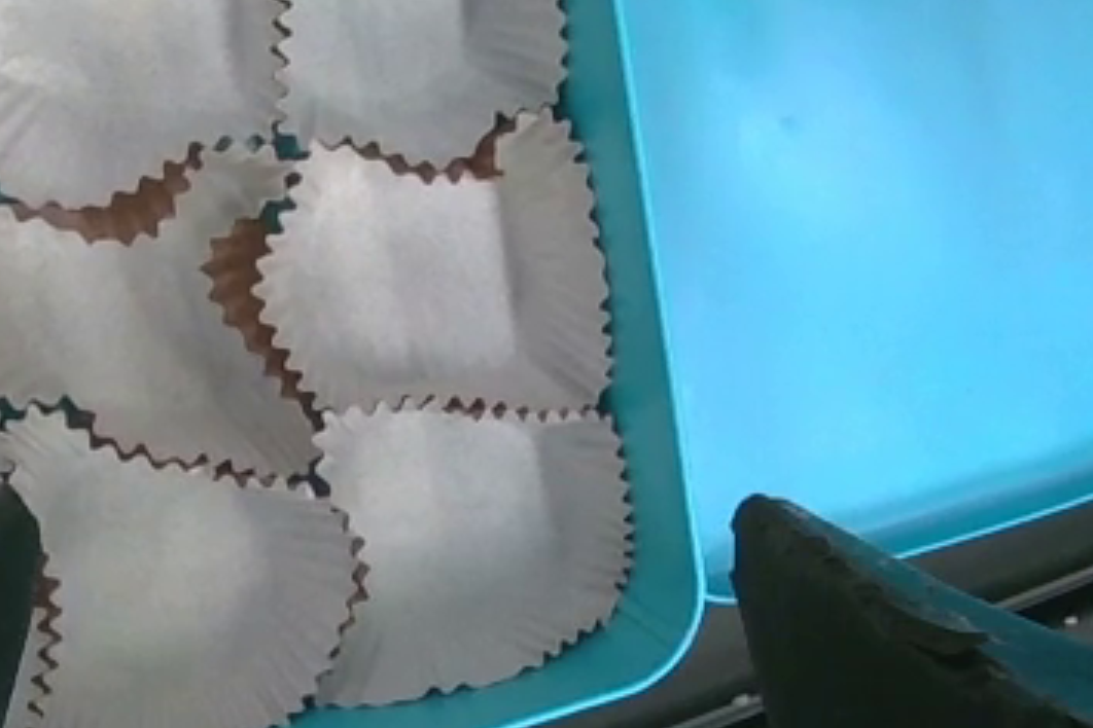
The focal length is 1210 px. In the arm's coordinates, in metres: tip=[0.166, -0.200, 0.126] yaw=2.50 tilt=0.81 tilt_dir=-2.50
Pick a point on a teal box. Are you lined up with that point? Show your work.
Teal box: pixel (625, 239)
Going straight down, the gripper lands at: (267, 426)
Gap right in the image ≈ 0.067 m
Gap up in the image ≈ 0.037 m
Image right, in the arm's axes = (cos(yaw), sin(yaw)) = (cos(2.50), sin(2.50)) = (-0.801, 0.598)
Image up, in the arm's axes = (-sin(yaw), cos(yaw)) = (-0.598, -0.801)
Move = gap right × image right + gap up × image up = 0.067 × (-0.801, 0.598) + 0.037 × (-0.598, -0.801) = (-0.076, 0.010) m
Goal = tip + move = (0.166, -0.200) + (-0.076, 0.010) = (0.090, -0.190) m
Length of the move = √((-0.076)² + 0.010²) = 0.077 m
Lined up (within 0.02 m)? 0.077 ≥ 0.02, so no
